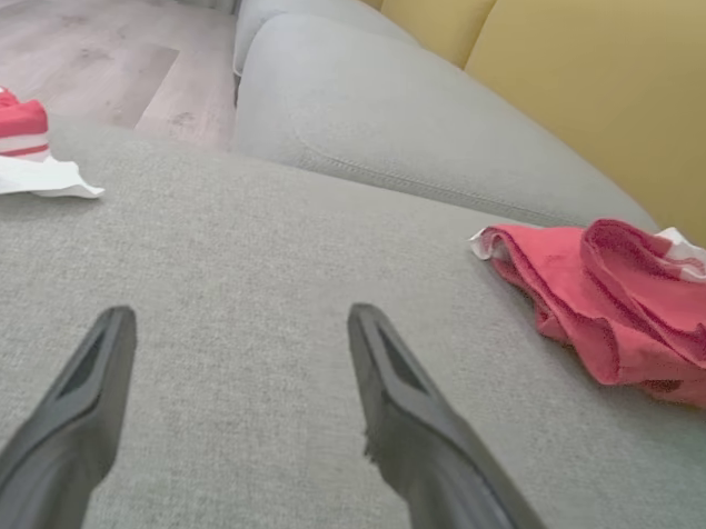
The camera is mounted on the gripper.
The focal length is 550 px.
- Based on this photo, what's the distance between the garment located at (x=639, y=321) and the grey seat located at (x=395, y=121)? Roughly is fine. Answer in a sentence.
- The distance separating the garment located at (x=639, y=321) and the grey seat located at (x=395, y=121) is roughly 21in.
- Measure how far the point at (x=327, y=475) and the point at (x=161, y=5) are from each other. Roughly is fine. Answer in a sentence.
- The distance from the point at (x=327, y=475) to the point at (x=161, y=5) is 133in.
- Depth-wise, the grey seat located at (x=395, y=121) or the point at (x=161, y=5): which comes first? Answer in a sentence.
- Of the grey seat located at (x=395, y=121) and the point at (x=161, y=5), the camera is closer to the grey seat located at (x=395, y=121).
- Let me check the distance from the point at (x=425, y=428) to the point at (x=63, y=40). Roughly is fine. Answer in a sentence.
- The 3D distance between the point at (x=425, y=428) and the point at (x=63, y=40) comes to 88in.
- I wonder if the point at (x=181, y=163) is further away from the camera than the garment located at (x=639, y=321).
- Yes
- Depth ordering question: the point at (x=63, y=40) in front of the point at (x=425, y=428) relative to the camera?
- No
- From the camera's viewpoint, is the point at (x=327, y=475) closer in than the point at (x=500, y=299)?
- Yes
